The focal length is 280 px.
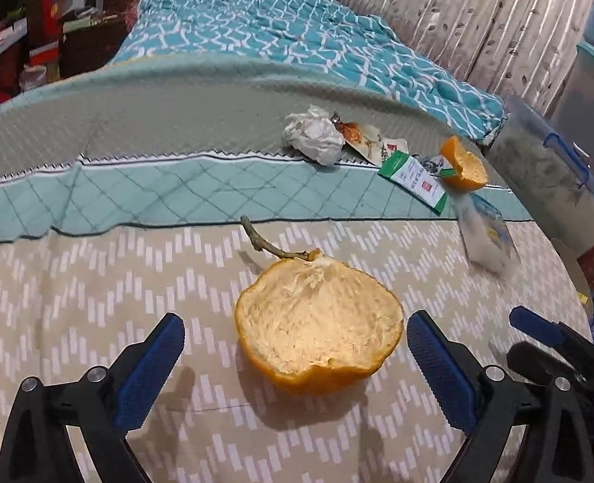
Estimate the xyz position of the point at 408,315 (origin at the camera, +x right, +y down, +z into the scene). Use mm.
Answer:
(86, 57, 199)

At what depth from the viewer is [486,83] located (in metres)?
1.015

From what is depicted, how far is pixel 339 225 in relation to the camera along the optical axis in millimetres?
240

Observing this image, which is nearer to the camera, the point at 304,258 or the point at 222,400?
the point at 222,400

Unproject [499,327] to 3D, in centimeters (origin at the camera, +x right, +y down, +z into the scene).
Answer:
(20.3, 8.7, 21.8)

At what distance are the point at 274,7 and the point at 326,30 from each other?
20.51 inches

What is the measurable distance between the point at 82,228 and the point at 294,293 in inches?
6.42

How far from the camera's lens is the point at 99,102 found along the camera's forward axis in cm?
28.1

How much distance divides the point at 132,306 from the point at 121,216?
7.4 centimetres

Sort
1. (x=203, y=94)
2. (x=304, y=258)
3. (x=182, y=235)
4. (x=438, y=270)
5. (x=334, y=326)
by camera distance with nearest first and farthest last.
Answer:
(x=334, y=326) → (x=304, y=258) → (x=182, y=235) → (x=438, y=270) → (x=203, y=94)

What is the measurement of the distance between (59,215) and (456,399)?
26.2cm

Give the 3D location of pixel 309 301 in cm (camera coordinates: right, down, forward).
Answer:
(0.6, 3.0, 13.7)

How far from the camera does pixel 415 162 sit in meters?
0.330

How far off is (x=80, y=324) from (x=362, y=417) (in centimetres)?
18.1

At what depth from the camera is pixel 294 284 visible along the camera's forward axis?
14.4 cm

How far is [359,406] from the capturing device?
0.485ft

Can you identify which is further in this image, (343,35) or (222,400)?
(343,35)

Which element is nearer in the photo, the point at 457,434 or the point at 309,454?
the point at 309,454

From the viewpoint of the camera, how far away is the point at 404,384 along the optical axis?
0.533 feet

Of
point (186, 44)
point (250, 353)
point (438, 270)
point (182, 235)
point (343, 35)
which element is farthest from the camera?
point (343, 35)

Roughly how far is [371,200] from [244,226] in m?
0.141

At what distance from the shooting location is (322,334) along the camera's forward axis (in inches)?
4.74

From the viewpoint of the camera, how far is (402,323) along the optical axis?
0.429 ft
